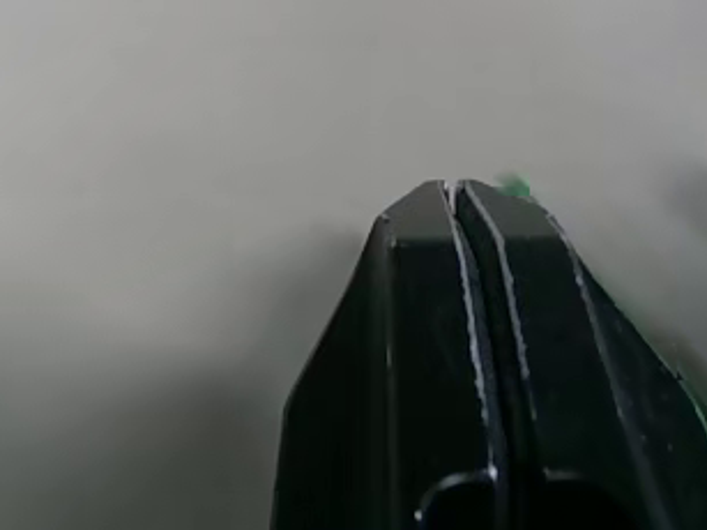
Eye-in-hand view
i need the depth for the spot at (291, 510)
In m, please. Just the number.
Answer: 0.062
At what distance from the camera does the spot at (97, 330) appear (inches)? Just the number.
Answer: 4.6
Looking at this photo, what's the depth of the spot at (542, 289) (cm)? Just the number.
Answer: 7.0
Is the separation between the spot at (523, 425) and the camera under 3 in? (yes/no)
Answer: Yes
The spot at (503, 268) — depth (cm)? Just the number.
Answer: 7.2
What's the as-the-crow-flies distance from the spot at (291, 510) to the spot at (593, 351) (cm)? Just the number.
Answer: 2.4
